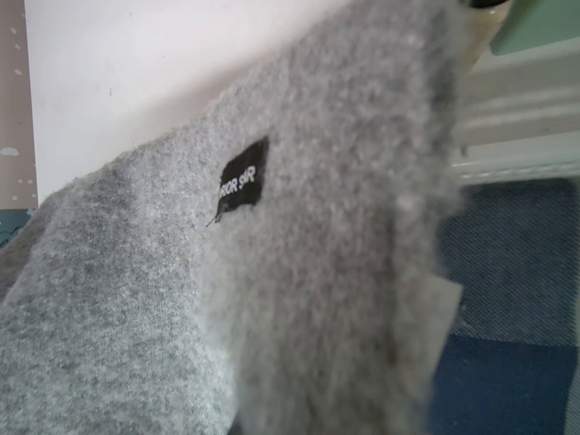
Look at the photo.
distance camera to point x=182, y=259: 129 mm.
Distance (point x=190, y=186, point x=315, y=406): 107 mm.
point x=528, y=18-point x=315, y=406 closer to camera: Point x=315, y=406.
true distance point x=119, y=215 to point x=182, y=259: 53 mm.
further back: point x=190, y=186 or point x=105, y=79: Point x=105, y=79.
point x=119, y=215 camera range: 144 mm.
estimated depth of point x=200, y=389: 115 mm.
